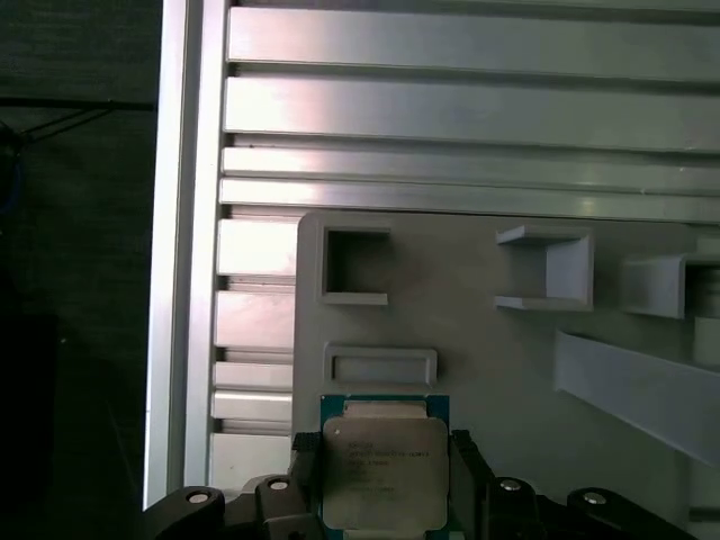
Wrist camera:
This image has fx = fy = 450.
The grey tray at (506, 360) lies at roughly 9.5 inches from the camera.
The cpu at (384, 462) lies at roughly 5.9 inches from the camera.
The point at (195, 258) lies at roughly 9.8 inches from the camera.
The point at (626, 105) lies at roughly 9.8 inches from the camera.
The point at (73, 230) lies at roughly 43.3 inches from the camera.
